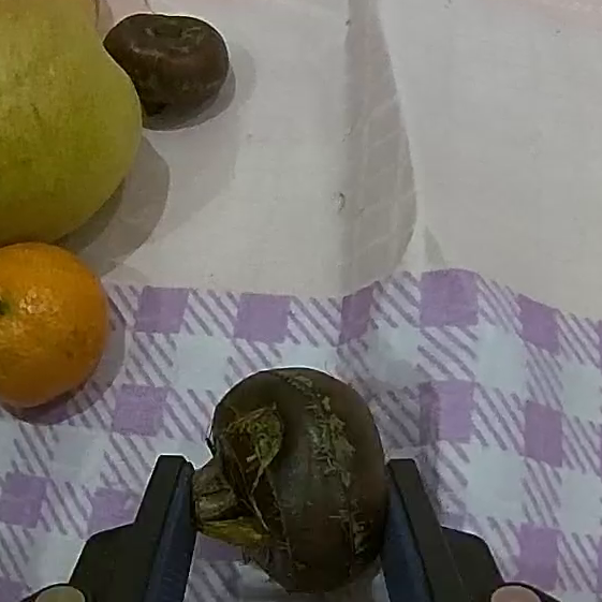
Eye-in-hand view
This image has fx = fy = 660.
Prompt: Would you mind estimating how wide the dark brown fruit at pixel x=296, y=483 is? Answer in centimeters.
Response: 3.2

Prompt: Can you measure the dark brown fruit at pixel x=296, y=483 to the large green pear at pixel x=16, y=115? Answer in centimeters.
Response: 9.2

